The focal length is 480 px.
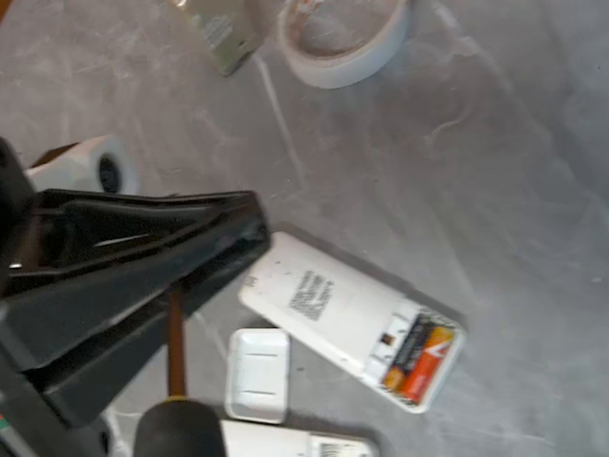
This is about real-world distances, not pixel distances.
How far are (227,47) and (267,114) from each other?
0.202ft

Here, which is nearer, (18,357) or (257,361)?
(18,357)

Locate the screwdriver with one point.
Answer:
(175, 450)

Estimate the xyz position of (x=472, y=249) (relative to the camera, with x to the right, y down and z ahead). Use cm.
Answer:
(9.4, 1.3, 31.6)

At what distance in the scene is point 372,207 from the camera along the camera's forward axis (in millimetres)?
342

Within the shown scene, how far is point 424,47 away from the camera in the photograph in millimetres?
371

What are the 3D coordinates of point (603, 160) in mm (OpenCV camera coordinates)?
(158, -34, 315)

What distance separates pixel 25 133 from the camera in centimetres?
47.7

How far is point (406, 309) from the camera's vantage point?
0.301m

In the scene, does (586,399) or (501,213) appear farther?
(501,213)

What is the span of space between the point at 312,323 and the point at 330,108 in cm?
15.6

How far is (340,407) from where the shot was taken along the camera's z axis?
0.305 metres

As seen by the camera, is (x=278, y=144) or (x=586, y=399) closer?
(x=586, y=399)

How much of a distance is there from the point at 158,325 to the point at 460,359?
8.39 inches

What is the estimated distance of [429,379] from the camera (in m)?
0.288

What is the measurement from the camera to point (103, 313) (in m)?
0.119

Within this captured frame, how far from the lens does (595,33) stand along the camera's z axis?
342 mm

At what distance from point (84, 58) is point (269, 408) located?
0.397 m
